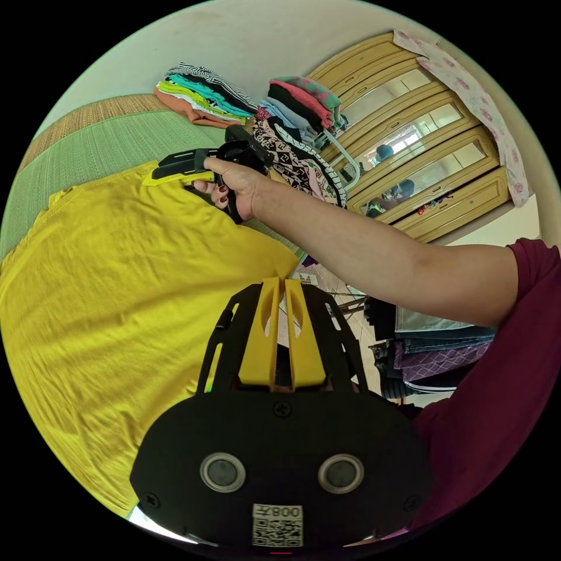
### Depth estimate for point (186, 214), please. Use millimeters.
Approximately 278 mm

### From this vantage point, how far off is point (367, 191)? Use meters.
Approximately 1.414 m

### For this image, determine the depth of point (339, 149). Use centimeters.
Approximately 114.7 cm

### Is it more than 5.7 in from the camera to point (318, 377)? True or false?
False

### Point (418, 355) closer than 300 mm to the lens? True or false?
False

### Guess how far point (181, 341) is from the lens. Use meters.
Approximately 0.209 m

